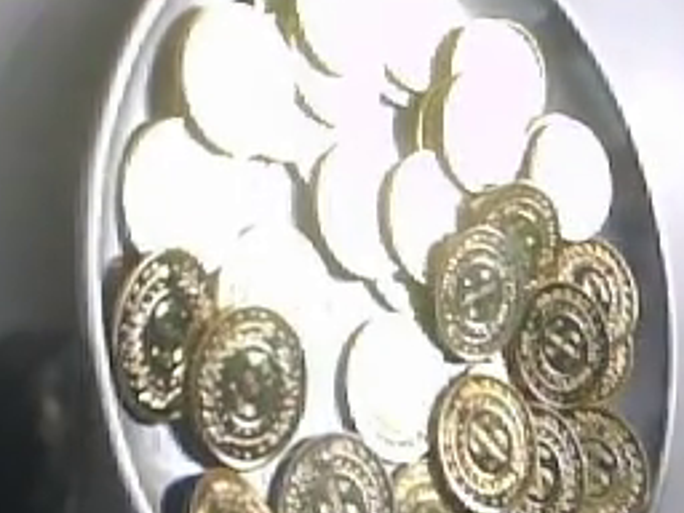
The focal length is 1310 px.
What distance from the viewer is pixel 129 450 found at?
0.874 feet

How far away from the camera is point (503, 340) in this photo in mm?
351

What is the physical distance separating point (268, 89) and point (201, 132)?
0.077ft

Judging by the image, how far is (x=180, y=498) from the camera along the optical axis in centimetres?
27.6

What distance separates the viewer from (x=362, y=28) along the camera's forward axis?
12.77 inches

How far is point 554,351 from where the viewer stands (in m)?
0.362

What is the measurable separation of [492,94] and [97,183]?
0.138 meters

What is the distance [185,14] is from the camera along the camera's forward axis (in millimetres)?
286

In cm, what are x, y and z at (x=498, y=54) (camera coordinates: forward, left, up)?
(36.0, -4.3, 5.6)

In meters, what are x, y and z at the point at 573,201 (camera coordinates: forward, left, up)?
(0.374, -0.066, 0.015)

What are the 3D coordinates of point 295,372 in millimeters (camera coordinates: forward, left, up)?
(300, 10, -25)

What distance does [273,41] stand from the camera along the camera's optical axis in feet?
0.991

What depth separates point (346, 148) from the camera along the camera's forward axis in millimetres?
321

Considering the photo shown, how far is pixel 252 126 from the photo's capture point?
11.66 inches

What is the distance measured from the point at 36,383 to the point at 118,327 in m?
0.156

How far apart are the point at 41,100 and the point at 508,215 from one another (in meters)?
0.137

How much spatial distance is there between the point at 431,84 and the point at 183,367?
0.110 metres

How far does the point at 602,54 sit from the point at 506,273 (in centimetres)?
9.9
